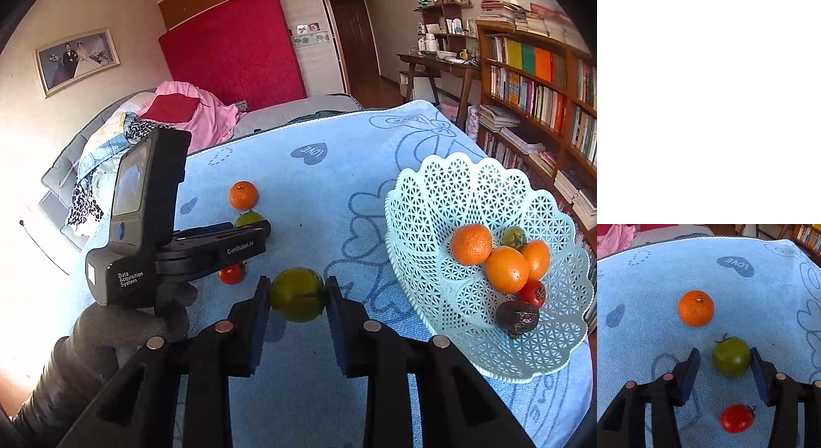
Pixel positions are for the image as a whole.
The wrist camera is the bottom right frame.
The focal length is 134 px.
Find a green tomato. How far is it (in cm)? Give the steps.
Position in the image: (731, 358)
Edge pixels: (712, 349), (750, 364)
Size in the image = sqrt((750 - 712)^2 + (364 - 349)^2) = 41 px
Real size ≈ 3.4 cm
Distance from the camera = focal length * real size / size in the image = 134 * 3.4 / 41 = 11.1 cm
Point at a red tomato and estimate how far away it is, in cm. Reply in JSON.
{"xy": [737, 418], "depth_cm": 7.9}
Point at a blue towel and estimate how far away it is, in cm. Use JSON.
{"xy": [780, 308], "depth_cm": 18.1}
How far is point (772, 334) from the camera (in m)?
0.154
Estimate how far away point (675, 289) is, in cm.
17.8
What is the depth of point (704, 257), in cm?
24.5
